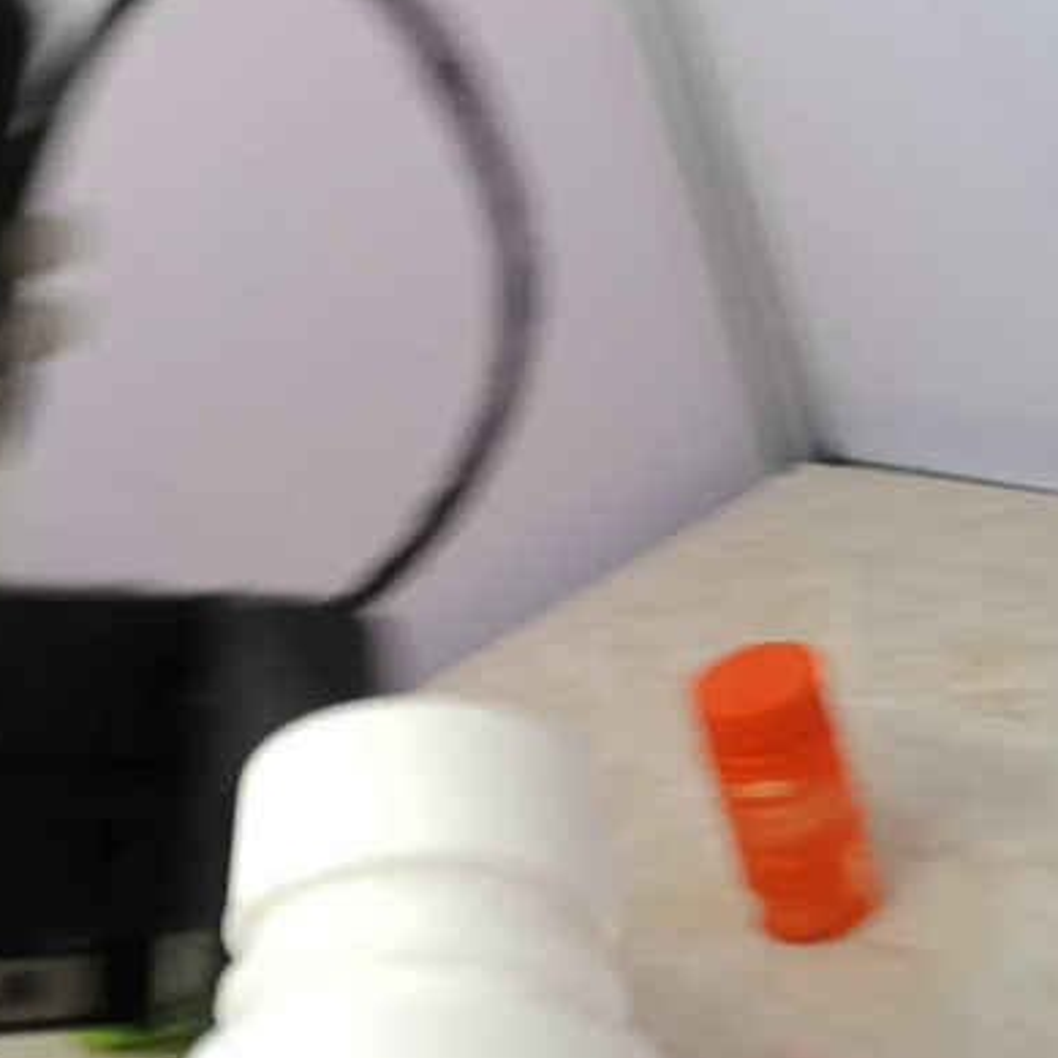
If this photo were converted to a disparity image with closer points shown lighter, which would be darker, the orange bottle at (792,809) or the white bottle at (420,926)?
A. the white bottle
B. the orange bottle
B
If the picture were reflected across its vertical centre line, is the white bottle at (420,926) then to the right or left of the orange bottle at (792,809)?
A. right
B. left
A
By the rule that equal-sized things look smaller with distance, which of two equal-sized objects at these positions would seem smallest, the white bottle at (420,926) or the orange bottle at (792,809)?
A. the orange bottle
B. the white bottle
A
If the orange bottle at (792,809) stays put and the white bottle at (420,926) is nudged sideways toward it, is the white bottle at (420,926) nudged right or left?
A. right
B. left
A
